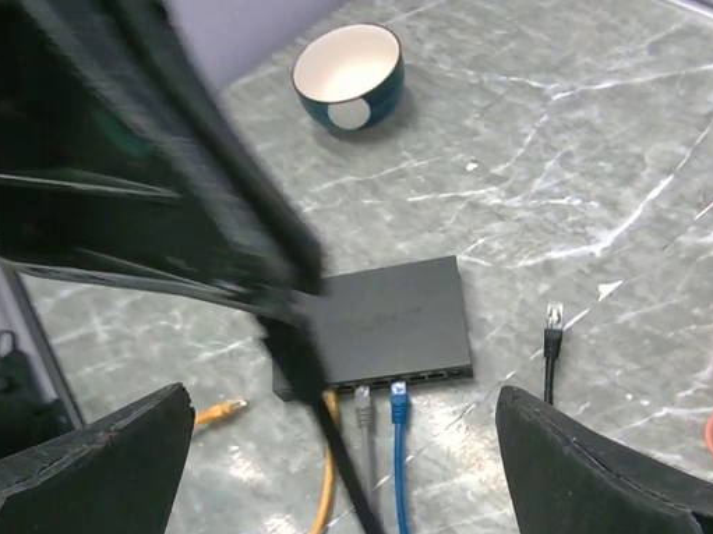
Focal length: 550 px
(1) Which side of the switch seen at (385, 324) needs a block so the loose black plug seen at (553, 319) can't slide sideways into it, right or left, from the camera's view?
Solution: right
(2) Setting something down next to the switch seen at (385, 324) but not between the switch seen at (385, 324) and the loose black plug seen at (553, 319), which side of the switch seen at (385, 324) should it go, left or right?
Solution: left
